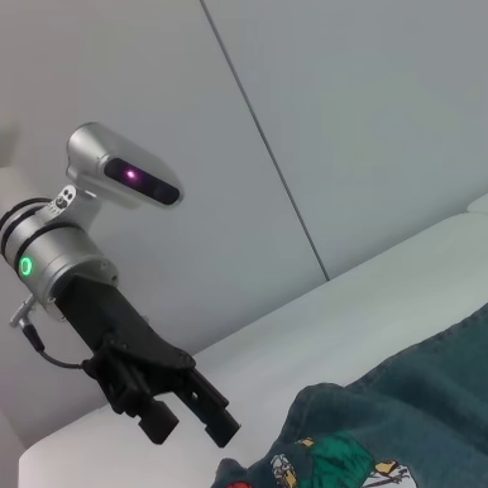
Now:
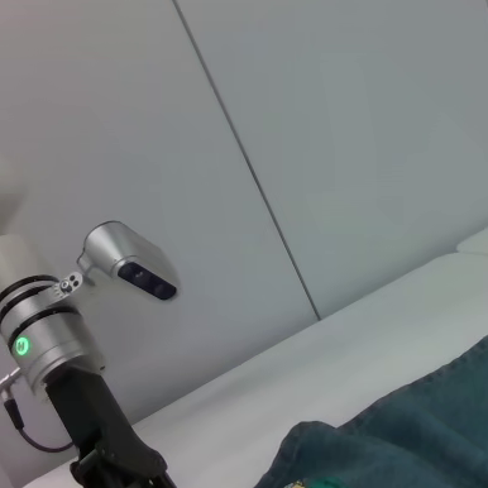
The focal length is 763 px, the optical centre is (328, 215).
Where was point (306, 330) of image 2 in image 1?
[315, 291]
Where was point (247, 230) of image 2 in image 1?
[255, 190]
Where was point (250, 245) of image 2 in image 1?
[258, 205]
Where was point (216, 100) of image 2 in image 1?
[223, 57]
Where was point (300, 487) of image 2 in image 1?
[309, 442]
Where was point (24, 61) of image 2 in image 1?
[26, 16]
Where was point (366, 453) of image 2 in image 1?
[375, 410]
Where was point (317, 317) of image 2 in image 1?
[326, 278]
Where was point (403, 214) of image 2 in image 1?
[414, 174]
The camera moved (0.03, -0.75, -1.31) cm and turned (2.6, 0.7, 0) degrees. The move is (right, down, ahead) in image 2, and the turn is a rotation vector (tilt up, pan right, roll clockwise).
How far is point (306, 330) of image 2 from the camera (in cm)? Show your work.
Same point in image 1: (315, 291)
Lens distortion: small
Corrected for the turn = (315, 291) rotated by (-2.6, -0.7, 0) degrees = (306, 326)
Disparity in y = 326 - 330 = -4 px, too small to triangulate
Depth by eye ~ 95.1 cm
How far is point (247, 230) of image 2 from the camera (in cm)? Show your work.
Same point in image 1: (255, 190)
Lens distortion: small
Corrected for the turn = (255, 190) rotated by (-2.6, -0.7, 0) degrees = (246, 225)
Disparity in y = 225 - 230 = -5 px, too small to triangulate
Depth by eye ~ 94.5 cm
